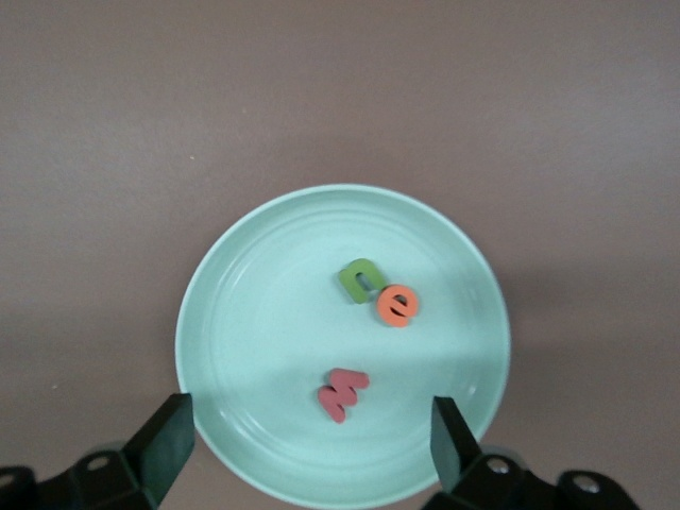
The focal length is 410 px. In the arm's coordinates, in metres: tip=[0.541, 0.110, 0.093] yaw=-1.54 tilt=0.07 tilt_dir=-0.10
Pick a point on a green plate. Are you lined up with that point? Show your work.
Green plate: pixel (244, 319)
Where the gripper would land: (323, 342)
Offset right in the picture ≈ -0.049 m
Offset up in the picture ≈ 0.017 m
Picture right, in the arm's axes = (cos(yaw), sin(yaw)) = (cos(-1.54), sin(-1.54)) = (0.031, -1.000)
Picture up, in the arm's axes = (-sin(yaw), cos(yaw)) = (1.000, 0.031)
Move = offset right * picture right + offset up * picture up = -0.049 * (0.031, -1.000) + 0.017 * (1.000, 0.031) = (0.015, 0.050) m
Goal = tip + move = (0.541, 0.110) + (0.015, 0.050) = (0.556, 0.160) m
Distance to move = sqrt(0.015^2 + 0.050^2) = 0.052 m
Lined up (within 0.02 m)? 0.052 >= 0.02, so no
